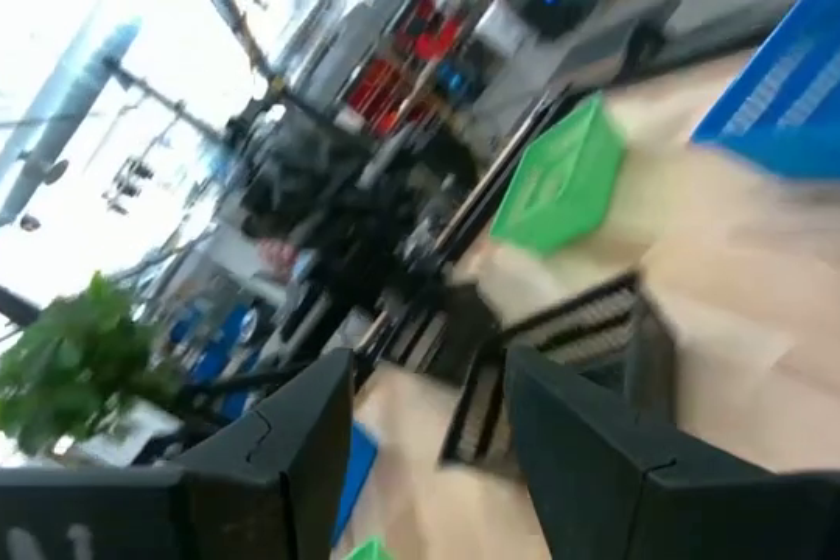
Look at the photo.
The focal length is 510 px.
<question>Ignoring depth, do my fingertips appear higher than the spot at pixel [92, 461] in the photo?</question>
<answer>Yes.</answer>
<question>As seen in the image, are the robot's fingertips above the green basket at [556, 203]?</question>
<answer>No.</answer>
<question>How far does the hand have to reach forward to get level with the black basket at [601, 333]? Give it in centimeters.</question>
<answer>20.6 cm.</answer>
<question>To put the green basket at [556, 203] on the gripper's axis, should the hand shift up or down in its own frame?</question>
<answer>Down.</answer>
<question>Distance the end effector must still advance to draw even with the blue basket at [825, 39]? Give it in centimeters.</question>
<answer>26.1 cm.</answer>
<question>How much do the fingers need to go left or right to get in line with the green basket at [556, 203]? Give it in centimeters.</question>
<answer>Right: 15.0 cm.</answer>
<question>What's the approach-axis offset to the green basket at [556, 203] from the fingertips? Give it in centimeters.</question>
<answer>37.2 cm.</answer>
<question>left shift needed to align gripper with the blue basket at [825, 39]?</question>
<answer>No.</answer>
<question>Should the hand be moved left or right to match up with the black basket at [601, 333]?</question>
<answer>Right.</answer>
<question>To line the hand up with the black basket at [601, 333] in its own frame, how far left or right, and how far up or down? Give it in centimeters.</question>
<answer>Right: 13.3 cm / down: 9.3 cm.</answer>
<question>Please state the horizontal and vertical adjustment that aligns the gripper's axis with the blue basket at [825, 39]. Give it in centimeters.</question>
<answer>Right: 27.2 cm / up: 8.9 cm.</answer>
